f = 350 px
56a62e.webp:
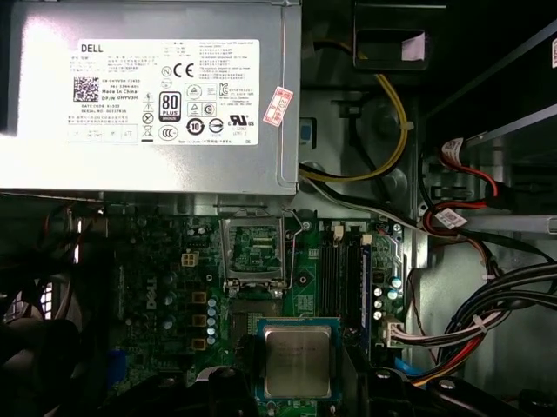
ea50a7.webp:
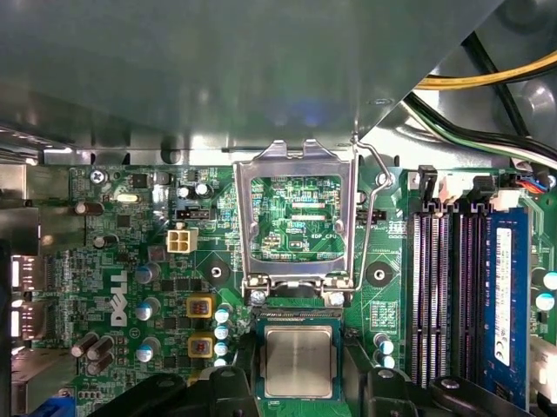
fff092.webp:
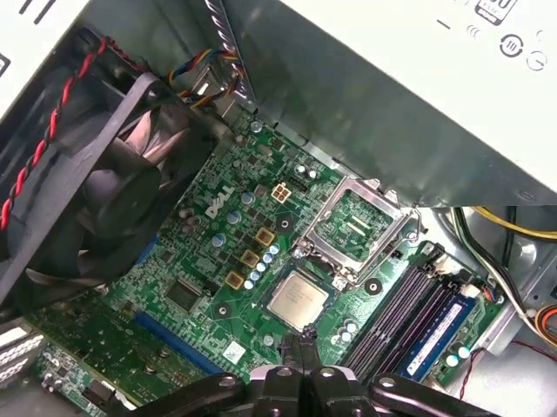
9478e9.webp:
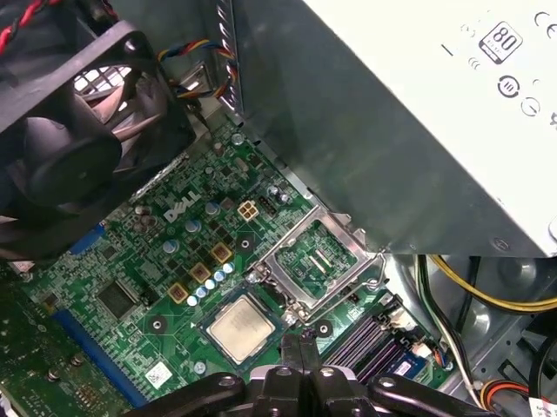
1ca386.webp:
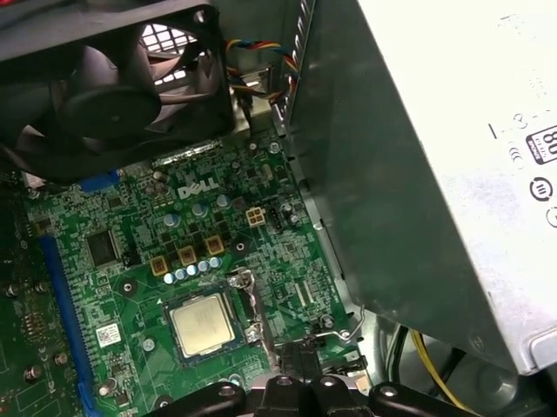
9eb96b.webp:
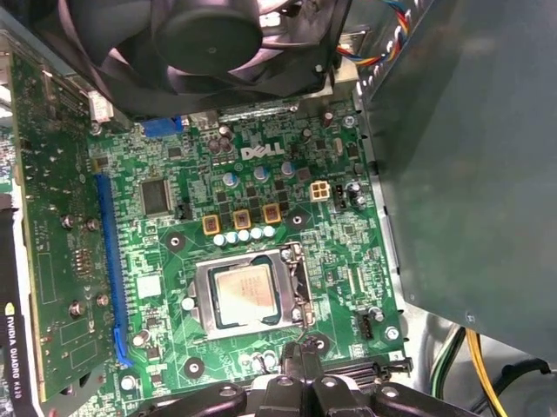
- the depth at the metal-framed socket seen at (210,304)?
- From the viewpoint of this photo, the metal-framed socket seen at (210,304) is 8.0 inches away.
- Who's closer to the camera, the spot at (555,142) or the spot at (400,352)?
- Comparing the spot at (555,142) with the spot at (400,352), the nearer to the camera is the spot at (555,142).
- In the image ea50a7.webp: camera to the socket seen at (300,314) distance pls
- Looking through the camera, the socket seen at (300,314) is about 6.1 inches away.
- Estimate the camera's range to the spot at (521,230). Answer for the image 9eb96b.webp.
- The distance from the camera to the spot at (521,230) is 4.1 inches.
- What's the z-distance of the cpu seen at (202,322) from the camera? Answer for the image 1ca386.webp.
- The cpu seen at (202,322) appears at a camera distance of 8.3 inches.
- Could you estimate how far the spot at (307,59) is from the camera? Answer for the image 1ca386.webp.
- The estimated depth of the spot at (307,59) from the camera is 6.1 inches.
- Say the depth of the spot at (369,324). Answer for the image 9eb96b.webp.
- Looking through the camera, the spot at (369,324) is about 7.8 inches away.
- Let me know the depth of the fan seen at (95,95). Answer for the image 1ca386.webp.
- The camera's distance to the fan seen at (95,95) comes out to 4.6 inches.
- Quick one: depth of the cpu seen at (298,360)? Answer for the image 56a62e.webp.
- In camera coordinates, the cpu seen at (298,360) has a depth of 5.9 inches.
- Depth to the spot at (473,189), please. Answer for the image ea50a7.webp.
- Along the camera's viewing axis, the spot at (473,189) is 5.7 inches out.
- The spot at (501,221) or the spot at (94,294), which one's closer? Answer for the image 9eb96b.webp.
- Of the two, the spot at (94,294) and the spot at (501,221), the one nearest the camera is the spot at (501,221).
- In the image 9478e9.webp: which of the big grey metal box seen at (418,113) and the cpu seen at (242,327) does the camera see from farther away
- Between the cpu seen at (242,327) and the big grey metal box seen at (418,113), the one that lies farther from the camera is the cpu.
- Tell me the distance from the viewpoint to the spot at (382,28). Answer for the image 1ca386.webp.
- Seen from the camera, the spot at (382,28) lies at a depth of 3.8 inches.
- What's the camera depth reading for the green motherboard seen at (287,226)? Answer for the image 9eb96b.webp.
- The green motherboard seen at (287,226) lies at roughly 8.3 inches from the camera.
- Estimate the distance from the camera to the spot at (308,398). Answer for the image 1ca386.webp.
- From the look of it, the spot at (308,398) is 4.2 inches from the camera.
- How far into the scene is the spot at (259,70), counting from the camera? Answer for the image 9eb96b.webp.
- The image puts the spot at (259,70) at a depth of 6.2 inches.
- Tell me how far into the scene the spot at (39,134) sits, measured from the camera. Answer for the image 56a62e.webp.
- The spot at (39,134) appears at a camera distance of 5.4 inches.
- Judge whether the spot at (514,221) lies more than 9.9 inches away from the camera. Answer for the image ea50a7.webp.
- nope
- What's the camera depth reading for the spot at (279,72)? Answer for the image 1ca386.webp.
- The camera is separated from the spot at (279,72) by 7.9 inches.
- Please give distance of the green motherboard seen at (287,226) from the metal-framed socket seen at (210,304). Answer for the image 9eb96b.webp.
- The straight-line distance between the green motherboard seen at (287,226) and the metal-framed socket seen at (210,304) is 2.6 inches.
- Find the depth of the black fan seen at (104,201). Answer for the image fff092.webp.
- The depth of the black fan seen at (104,201) is 5.1 inches.
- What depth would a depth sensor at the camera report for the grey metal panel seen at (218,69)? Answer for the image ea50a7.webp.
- The grey metal panel seen at (218,69) sits 2.8 inches from the camera.
